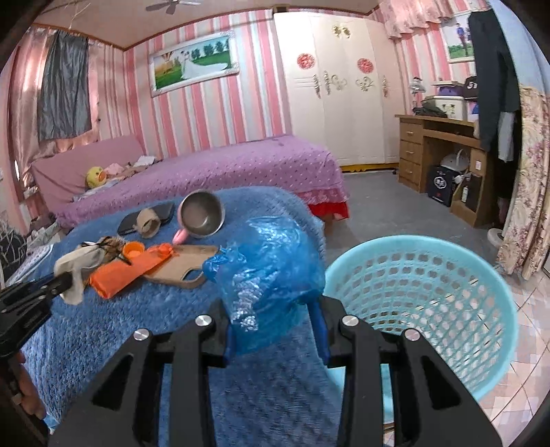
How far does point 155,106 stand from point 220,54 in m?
1.211

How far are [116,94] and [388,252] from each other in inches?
140.97

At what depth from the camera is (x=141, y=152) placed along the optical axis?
2.618 m

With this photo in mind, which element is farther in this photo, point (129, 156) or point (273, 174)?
point (129, 156)

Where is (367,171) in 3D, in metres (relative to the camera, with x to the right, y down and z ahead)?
(1.155, -0.675, 2.415)

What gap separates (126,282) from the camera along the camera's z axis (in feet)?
0.770

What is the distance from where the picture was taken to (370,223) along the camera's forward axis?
4.304 ft

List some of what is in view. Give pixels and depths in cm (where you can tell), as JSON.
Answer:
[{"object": "turquoise mesh basket", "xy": [447, 275]}, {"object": "crumpled blue plastic bag", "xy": [271, 261], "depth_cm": 9.0}]

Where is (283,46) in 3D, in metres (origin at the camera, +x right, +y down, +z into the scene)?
(0.092, -2.030, 1.762)

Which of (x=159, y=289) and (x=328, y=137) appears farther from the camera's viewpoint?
(x=328, y=137)

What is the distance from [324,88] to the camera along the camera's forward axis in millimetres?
2009

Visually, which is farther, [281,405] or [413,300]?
[413,300]

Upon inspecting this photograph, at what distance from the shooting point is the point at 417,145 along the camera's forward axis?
1545mm

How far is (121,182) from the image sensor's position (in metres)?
1.524

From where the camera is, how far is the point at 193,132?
8.776ft

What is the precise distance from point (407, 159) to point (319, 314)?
225.0cm

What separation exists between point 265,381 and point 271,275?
0.108m

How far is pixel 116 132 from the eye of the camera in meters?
2.104
